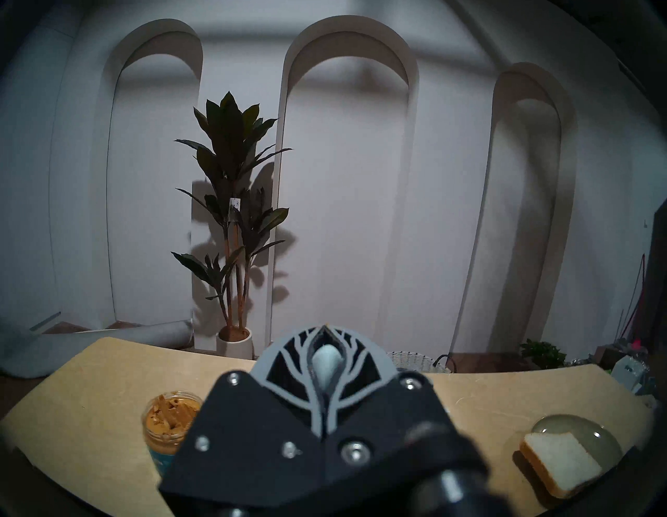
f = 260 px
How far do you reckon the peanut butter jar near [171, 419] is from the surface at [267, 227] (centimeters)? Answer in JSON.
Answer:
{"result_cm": 129.5}
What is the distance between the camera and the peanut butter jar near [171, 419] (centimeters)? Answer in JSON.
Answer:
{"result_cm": 24.6}
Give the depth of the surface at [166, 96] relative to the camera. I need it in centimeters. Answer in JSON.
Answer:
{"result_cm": 151.2}
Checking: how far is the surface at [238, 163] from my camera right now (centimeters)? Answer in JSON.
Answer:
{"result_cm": 129.0}
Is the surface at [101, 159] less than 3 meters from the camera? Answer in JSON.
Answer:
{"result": true}
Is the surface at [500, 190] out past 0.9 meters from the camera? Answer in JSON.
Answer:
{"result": true}
